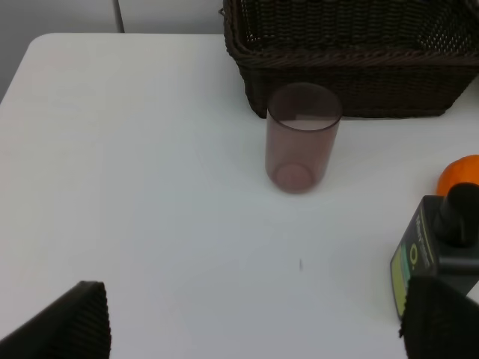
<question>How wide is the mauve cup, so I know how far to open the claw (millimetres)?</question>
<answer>62 mm</answer>
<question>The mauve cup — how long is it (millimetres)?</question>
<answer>110 mm</answer>
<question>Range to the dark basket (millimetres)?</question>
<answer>460 mm</answer>
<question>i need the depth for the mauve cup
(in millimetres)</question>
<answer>399 mm</answer>
